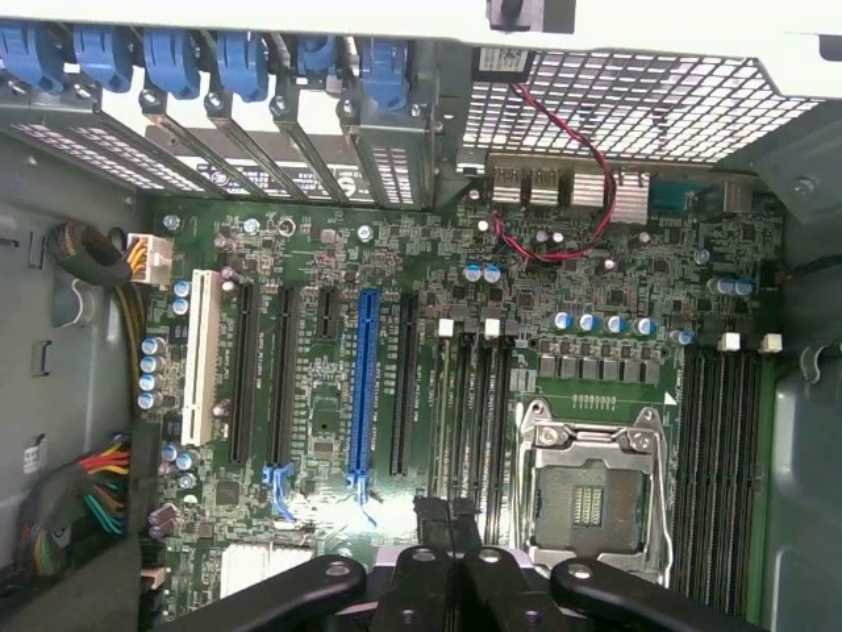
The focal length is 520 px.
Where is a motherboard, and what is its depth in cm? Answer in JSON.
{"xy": [366, 374], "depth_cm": 25.7}
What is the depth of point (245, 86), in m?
0.15
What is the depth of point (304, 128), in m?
0.17
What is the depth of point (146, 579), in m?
0.26
